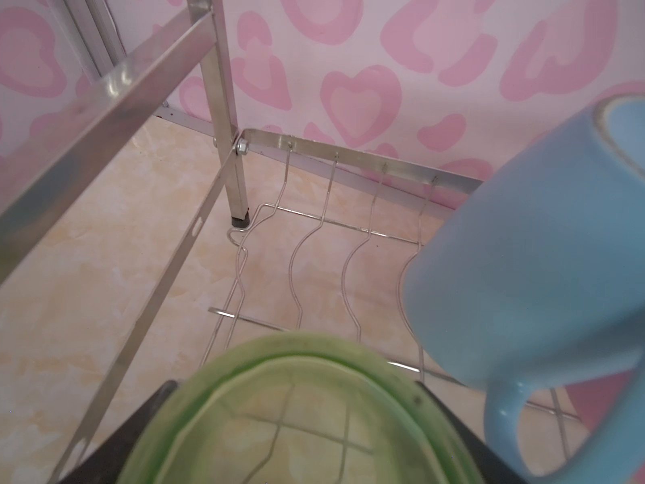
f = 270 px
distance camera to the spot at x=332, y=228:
25.0 cm
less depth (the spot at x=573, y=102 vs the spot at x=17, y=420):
the spot at x=17, y=420
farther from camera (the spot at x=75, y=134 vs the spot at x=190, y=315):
the spot at x=190, y=315
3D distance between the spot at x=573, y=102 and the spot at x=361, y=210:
16.2 cm
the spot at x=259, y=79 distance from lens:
26.8 cm
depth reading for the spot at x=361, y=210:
26.7 cm
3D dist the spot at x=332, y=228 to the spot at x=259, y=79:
16.1 cm
